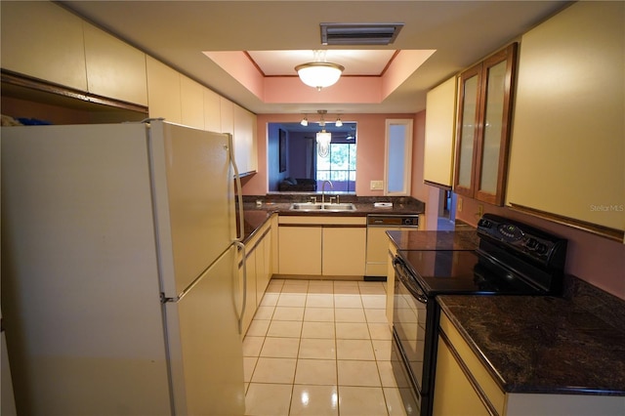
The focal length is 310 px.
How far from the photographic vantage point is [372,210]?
146 inches

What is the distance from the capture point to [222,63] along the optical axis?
208 cm

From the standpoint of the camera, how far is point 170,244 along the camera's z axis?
1.01 metres

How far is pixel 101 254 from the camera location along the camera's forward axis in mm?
1012

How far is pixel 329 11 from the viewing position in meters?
1.28

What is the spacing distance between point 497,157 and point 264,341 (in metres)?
2.14

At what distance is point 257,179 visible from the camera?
429cm

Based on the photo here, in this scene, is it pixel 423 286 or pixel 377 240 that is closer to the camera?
pixel 423 286

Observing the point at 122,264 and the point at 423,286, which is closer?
the point at 122,264

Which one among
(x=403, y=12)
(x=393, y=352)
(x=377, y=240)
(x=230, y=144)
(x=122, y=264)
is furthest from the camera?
(x=377, y=240)

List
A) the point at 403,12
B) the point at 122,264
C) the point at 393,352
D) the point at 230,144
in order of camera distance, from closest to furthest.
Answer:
the point at 122,264, the point at 403,12, the point at 230,144, the point at 393,352

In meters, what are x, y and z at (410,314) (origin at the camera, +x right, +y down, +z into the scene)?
(0.56, 0.61, 1.78)

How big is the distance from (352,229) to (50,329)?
2.95 meters

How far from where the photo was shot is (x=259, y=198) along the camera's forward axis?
14.0ft

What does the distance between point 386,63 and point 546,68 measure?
1786mm

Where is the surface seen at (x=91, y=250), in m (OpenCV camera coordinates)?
(-0.71, 0.14, 1.01)

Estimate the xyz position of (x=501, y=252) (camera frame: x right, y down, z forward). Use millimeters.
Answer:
(1092, 257, 1813)

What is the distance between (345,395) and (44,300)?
1.71m

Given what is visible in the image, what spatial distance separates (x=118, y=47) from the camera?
1465 millimetres

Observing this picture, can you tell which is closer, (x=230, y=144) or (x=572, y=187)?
(x=572, y=187)

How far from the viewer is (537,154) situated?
4.29ft

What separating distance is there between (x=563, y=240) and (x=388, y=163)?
2.83 m

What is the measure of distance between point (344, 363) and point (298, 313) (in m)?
0.82
